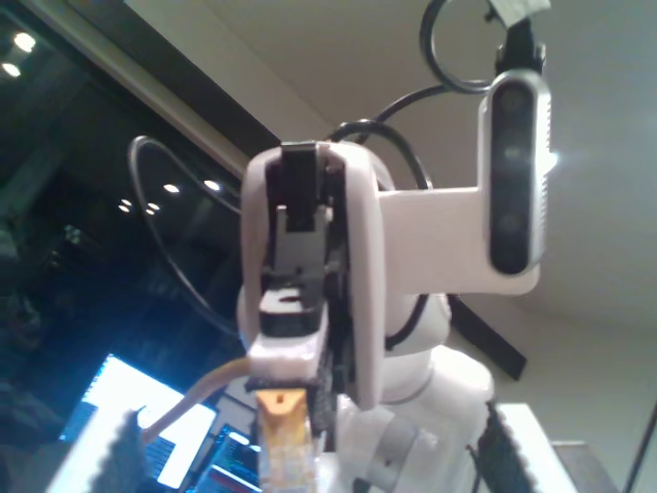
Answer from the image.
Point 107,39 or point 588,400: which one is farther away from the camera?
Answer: point 588,400
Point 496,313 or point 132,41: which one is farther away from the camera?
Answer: point 496,313
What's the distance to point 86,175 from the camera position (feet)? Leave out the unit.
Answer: 10.5
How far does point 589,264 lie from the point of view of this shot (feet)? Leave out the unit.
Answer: 10.3
